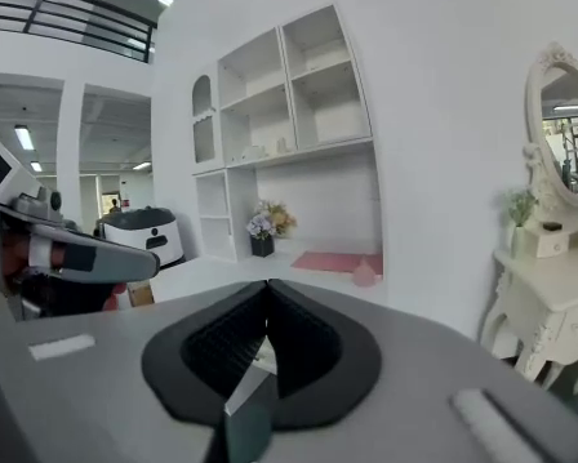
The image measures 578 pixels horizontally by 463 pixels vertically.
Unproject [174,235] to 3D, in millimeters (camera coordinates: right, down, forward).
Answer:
(-840, 55, 1322)

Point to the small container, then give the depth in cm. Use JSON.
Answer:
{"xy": [364, 272], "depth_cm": 67.9}

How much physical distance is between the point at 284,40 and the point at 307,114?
360 millimetres

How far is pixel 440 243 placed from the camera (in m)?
0.79

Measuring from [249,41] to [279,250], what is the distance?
1.15 metres

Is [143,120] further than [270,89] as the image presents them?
Yes

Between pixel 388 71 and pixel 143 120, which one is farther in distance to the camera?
pixel 143 120

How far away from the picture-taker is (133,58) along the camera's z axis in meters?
1.18

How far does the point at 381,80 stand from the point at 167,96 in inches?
69.45

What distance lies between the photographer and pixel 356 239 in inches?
37.77

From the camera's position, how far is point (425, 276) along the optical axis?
0.85 metres

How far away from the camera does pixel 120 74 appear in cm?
112.0

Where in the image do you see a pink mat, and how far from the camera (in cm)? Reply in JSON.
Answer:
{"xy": [323, 262], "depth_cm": 93.6}

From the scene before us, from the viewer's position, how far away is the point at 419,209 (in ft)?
2.60

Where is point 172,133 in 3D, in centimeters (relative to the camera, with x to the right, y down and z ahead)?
(-100.9, -81.0, 135.5)

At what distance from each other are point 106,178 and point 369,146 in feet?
20.90

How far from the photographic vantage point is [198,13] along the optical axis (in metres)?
0.93

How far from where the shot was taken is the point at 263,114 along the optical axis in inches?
38.24

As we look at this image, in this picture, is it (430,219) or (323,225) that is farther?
(323,225)
